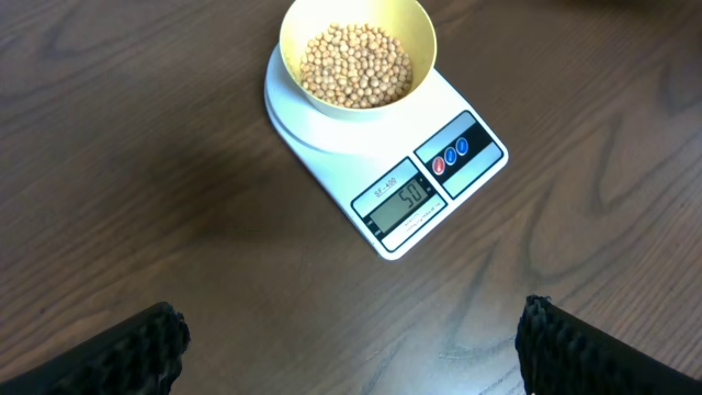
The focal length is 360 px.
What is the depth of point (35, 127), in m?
0.328
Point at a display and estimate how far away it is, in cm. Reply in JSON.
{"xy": [406, 201], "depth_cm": 30.5}
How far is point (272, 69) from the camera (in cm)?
31.4
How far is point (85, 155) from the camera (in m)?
0.323
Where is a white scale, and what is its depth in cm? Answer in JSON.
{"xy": [400, 165], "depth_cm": 31.0}
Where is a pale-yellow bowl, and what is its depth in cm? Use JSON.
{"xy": [408, 31], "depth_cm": 29.6}
